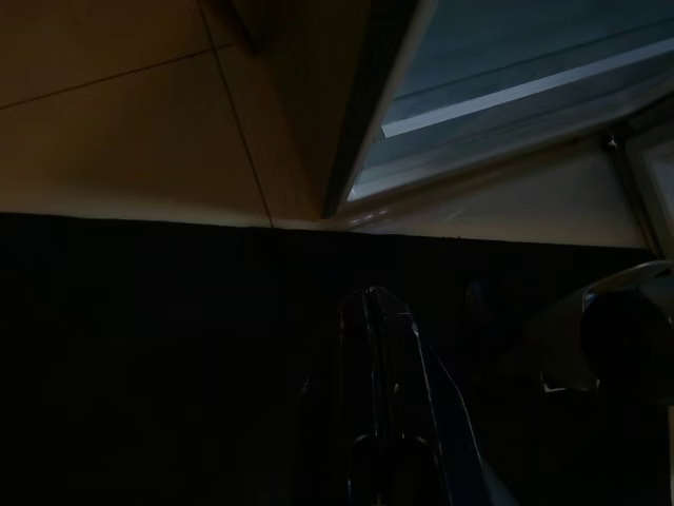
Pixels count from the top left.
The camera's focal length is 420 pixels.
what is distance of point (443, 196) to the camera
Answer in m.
Point (443, 196) sits about 0.680 m away.

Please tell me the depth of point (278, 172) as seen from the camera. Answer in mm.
It's 650 mm away.

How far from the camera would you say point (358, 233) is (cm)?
Estimated at 64.7 cm.

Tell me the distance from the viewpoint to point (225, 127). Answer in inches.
25.8 in, roughly.

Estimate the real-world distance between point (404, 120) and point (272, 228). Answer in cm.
Around 29.5 cm, point to point.

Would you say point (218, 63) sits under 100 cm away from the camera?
yep

